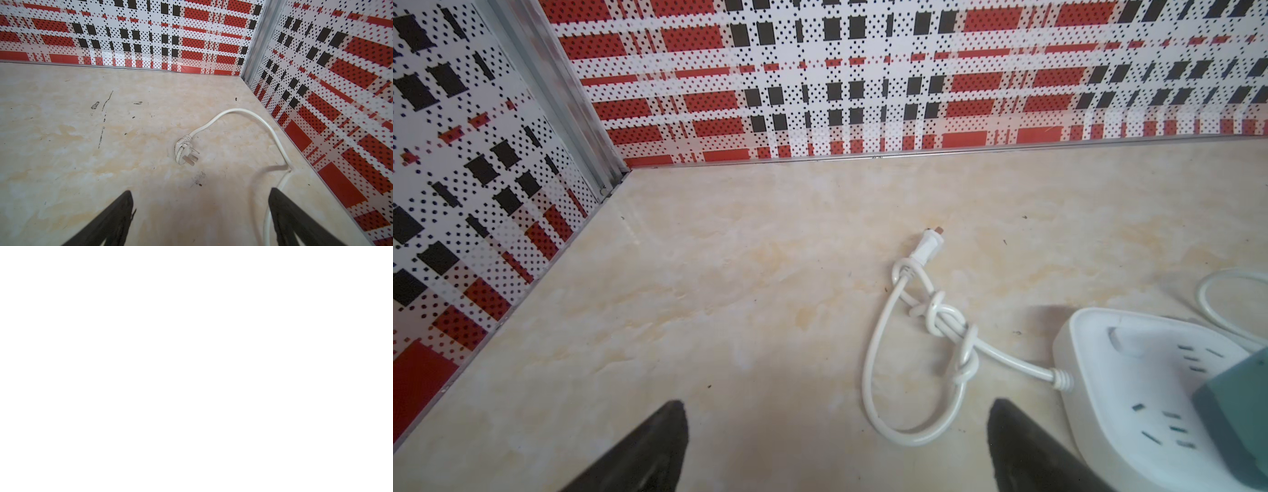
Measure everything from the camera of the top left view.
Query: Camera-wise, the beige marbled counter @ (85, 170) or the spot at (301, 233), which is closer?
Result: spot at (301, 233)
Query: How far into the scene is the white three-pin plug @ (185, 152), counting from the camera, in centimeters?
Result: 19.2
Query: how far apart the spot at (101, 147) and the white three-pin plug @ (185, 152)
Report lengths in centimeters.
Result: 12.7
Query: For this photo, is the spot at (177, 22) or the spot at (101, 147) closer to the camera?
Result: spot at (101, 147)
